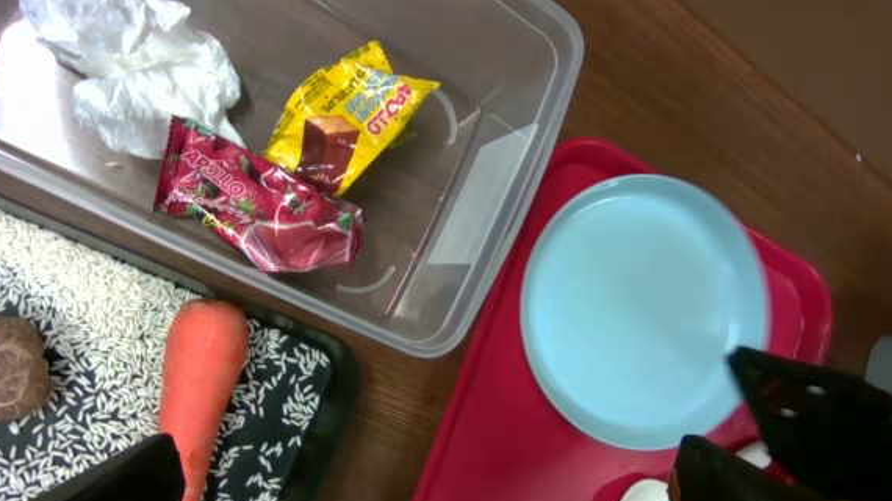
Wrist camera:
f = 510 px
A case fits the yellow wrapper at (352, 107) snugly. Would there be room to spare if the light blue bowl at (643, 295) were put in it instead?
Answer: no
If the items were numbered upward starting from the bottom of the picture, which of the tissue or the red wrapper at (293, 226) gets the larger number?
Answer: the tissue
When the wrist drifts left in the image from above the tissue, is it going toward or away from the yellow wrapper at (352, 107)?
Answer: away from
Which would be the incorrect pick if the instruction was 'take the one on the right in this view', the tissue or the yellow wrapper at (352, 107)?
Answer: the tissue
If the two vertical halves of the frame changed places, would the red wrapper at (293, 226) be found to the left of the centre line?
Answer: no
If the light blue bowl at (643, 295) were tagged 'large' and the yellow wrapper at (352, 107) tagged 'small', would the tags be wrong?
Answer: no
